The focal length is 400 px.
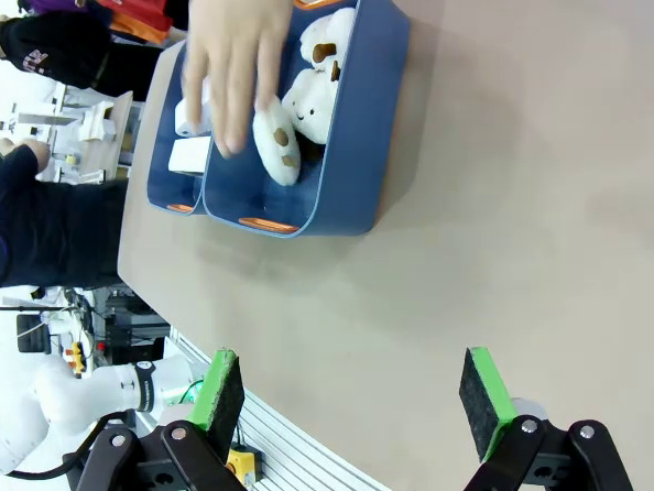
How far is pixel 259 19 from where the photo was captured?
0.271 m

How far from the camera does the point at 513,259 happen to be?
30.1 cm

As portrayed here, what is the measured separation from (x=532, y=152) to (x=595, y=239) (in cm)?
8.9

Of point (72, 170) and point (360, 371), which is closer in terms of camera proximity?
point (360, 371)

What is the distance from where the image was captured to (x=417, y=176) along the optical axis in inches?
14.59

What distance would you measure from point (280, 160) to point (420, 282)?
20.4cm

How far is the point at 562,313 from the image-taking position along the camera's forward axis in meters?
0.269

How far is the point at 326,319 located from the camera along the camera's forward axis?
438 mm

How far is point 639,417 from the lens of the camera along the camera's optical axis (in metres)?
0.212

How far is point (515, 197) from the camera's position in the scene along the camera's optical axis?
0.303 meters

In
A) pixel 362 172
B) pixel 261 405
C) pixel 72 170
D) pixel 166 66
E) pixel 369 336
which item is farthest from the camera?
pixel 72 170

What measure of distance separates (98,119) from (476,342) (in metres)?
2.100

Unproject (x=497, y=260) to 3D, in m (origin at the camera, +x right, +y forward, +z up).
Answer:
(0.142, 0.311, -0.012)

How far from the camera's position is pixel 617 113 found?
24.3cm

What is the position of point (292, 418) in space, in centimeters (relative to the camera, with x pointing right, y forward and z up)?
(-4.5, 46.8, -21.8)

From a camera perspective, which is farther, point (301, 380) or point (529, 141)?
point (301, 380)

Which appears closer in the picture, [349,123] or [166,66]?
[349,123]

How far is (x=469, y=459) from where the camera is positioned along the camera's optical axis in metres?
0.307

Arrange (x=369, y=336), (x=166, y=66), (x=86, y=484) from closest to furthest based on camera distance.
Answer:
(x=86, y=484) < (x=369, y=336) < (x=166, y=66)

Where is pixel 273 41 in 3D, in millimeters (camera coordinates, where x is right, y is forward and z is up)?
(-43, 287, 163)

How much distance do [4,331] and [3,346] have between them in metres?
0.118

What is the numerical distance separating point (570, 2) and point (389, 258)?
1.010ft

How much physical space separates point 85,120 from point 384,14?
8.053 feet
